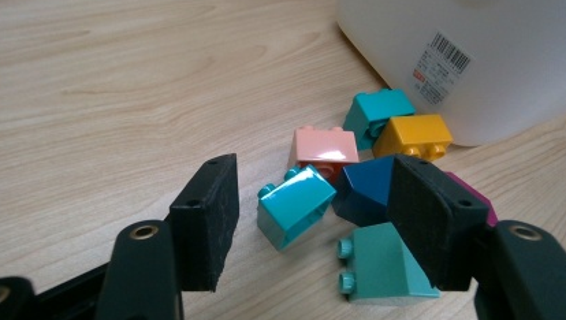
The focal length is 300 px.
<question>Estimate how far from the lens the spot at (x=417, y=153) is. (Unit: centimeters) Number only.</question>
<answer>16</answer>
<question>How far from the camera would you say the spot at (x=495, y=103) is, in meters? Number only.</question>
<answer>0.15</answer>
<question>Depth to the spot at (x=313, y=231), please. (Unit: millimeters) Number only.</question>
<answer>158</answer>
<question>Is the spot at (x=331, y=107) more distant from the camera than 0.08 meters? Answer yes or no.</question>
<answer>Yes</answer>
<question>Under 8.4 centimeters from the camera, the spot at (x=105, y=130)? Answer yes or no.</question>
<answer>No</answer>
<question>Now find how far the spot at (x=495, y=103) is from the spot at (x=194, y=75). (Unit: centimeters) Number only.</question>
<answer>18</answer>
